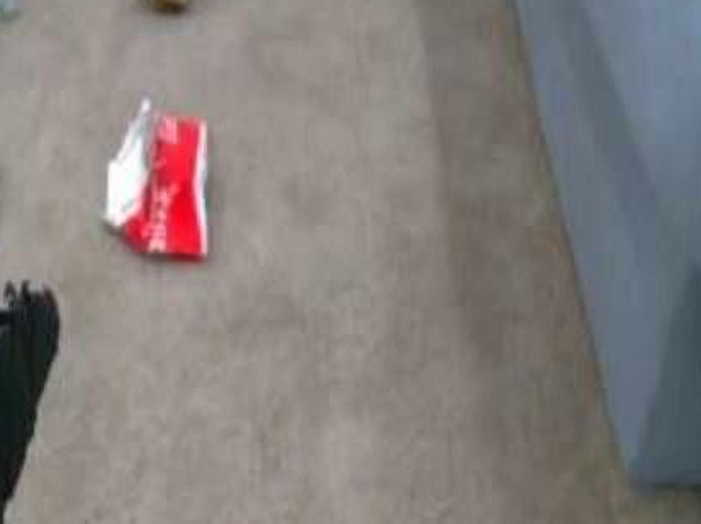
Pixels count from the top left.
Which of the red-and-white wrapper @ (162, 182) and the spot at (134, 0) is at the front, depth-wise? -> It's the red-and-white wrapper @ (162, 182).
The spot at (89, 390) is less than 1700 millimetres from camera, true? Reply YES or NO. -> YES
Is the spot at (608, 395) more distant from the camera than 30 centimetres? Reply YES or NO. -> YES
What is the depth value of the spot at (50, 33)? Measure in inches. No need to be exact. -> Maybe 41 inches.
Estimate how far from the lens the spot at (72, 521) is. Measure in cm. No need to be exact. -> It's about 62 centimetres away.
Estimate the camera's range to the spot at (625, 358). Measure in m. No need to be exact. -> Depth: 0.62 metres.
